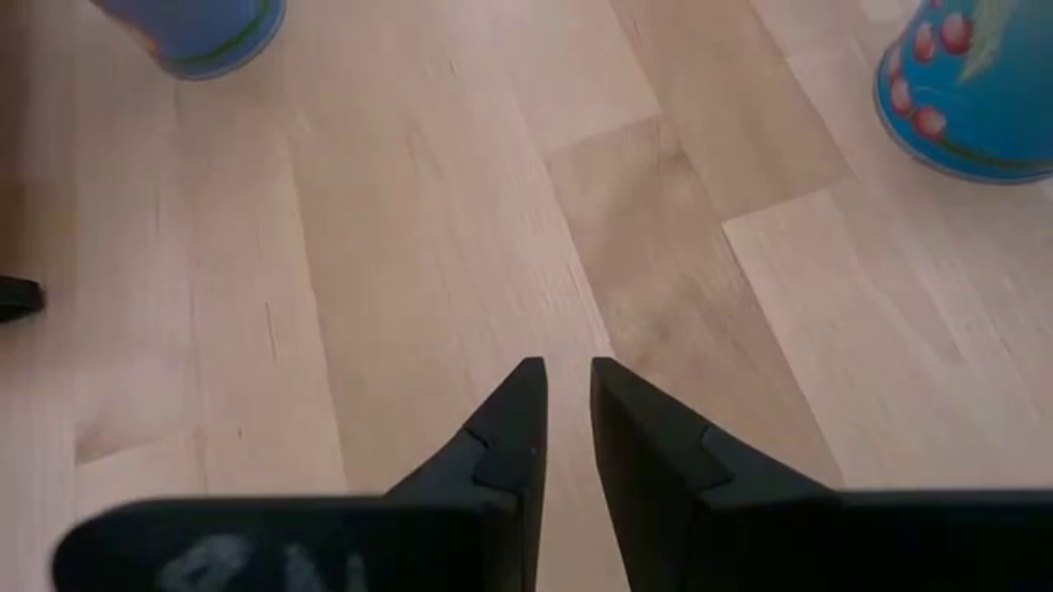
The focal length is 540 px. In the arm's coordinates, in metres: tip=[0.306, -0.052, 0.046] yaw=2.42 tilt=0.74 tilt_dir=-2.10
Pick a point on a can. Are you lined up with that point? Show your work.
Can: pixel (963, 84)
Spot straight below the gripper: (593, 423)
Offset right in the image ≈ 0.108 m
Offset up in the image ≈ 0.087 m
Image right, in the arm's axes = (cos(yaw), sin(yaw)) = (cos(2.42), sin(2.42)) = (-0.751, 0.661)
Image up, in the arm's axes = (-sin(yaw), cos(yaw)) = (-0.661, -0.751)
Move = offset right * image right + offset up * image up = 0.108 * (-0.751, 0.661) + 0.087 * (-0.661, -0.751) = (-0.139, 0.006) m
Goal = tip + move = (0.306, -0.052) + (-0.139, 0.006) = (0.167, -0.046) m
Length of the move = sqrt((-0.139)^2 + 0.006^2) = 0.139 m
Lined up (within 0.02 m)? 0.139 >= 0.02, so no
